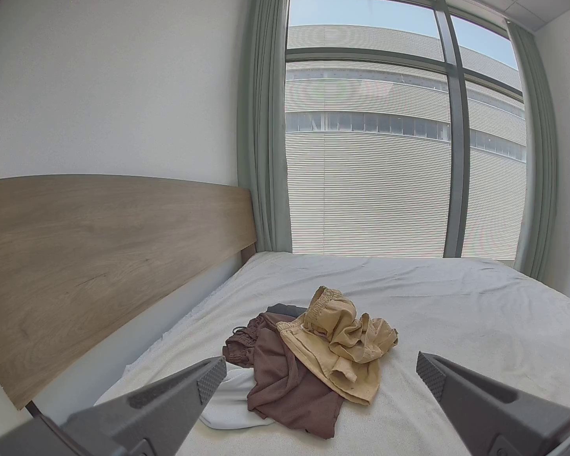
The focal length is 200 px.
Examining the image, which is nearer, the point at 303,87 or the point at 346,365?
the point at 346,365

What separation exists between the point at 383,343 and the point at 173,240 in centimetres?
75.8

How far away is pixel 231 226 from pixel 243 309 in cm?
57.9

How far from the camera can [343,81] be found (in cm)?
143.5

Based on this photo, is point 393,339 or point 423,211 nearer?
point 393,339

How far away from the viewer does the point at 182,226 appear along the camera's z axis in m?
0.765

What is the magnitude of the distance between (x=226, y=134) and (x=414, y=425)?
157.1cm

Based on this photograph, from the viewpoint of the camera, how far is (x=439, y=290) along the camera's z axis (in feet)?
2.456

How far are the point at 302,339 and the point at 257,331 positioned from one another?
4.83 inches

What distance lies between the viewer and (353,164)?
4.904 feet

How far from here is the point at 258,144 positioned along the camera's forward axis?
1410mm

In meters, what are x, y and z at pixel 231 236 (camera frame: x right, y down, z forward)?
(-0.306, 0.041, 1.153)

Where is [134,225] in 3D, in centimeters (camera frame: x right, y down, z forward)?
(-44.8, -2.1, 54.4)

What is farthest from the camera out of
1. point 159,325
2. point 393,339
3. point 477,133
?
point 477,133

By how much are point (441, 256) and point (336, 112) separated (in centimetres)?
149.5

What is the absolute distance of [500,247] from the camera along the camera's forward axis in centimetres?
117.6

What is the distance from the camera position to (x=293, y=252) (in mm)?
1634

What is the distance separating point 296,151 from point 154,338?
4.841 ft

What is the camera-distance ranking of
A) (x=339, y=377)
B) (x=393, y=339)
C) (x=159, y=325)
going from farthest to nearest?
(x=159, y=325)
(x=393, y=339)
(x=339, y=377)

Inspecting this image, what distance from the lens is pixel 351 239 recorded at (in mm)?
1550

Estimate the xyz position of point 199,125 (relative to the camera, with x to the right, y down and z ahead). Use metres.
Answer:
(-0.437, -0.516, 0.963)

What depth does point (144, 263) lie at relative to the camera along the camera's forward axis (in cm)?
56.2
